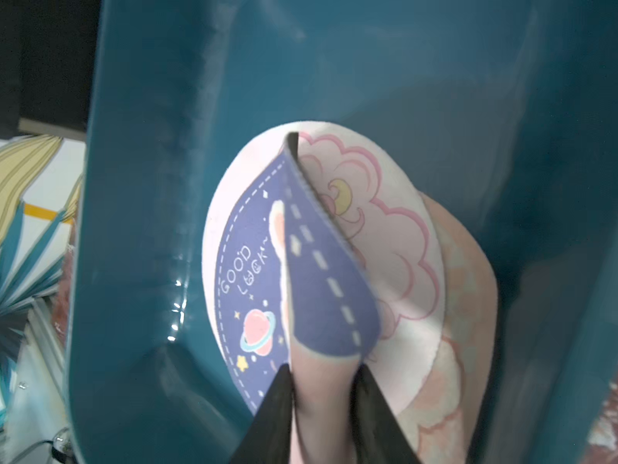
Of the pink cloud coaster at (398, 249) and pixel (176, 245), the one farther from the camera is pixel (176, 245).
